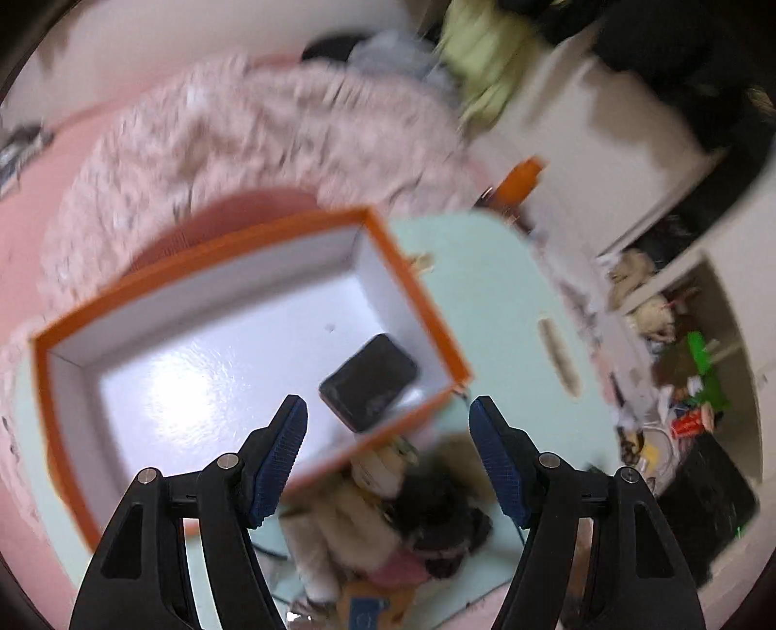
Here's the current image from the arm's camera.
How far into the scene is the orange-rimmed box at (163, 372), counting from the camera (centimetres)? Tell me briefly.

Along the camera's viewing axis, the orange-rimmed box at (163, 372) is 16 cm out.

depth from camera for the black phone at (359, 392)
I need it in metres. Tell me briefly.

The camera is separated from the black phone at (359, 392) by 0.17 m.

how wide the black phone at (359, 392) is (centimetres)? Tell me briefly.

The estimated width of the black phone at (359, 392) is 4 cm.

